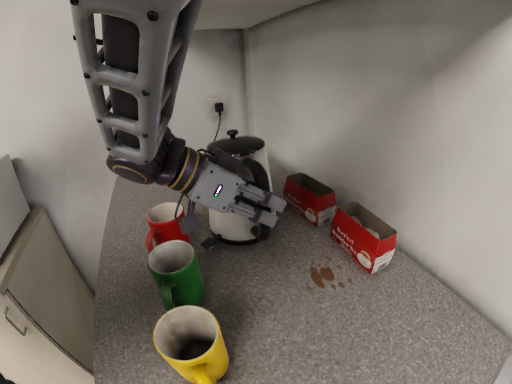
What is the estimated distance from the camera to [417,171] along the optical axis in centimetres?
38.5

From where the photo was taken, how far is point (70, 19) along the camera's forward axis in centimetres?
56.4

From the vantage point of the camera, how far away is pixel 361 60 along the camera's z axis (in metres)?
0.43

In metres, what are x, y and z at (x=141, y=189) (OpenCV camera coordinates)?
(-0.398, -0.009, 0.772)

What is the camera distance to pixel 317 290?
1.274ft

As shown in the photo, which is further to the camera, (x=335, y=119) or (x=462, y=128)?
(x=335, y=119)

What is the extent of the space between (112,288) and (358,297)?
463 millimetres

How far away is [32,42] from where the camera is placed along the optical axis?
521 mm

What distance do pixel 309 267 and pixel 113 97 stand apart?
0.42 meters

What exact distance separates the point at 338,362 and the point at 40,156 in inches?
47.42

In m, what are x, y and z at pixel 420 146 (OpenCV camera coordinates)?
(0.302, -0.084, 0.365)

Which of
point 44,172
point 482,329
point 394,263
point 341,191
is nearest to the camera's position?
point 482,329

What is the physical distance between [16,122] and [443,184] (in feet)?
4.57

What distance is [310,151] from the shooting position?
0.70 meters

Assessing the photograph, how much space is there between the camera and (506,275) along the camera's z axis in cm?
22.3

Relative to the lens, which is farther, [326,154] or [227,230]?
[326,154]

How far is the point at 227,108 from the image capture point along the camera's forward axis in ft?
3.36

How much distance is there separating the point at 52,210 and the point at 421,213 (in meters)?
1.35

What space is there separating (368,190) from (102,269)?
632 millimetres

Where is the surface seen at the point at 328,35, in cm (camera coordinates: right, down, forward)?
(17.8, -38.5, 48.7)

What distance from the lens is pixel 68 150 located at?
78.8 centimetres

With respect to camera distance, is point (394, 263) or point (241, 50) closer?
point (394, 263)

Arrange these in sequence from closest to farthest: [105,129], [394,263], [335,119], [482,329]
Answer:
[105,129]
[482,329]
[394,263]
[335,119]
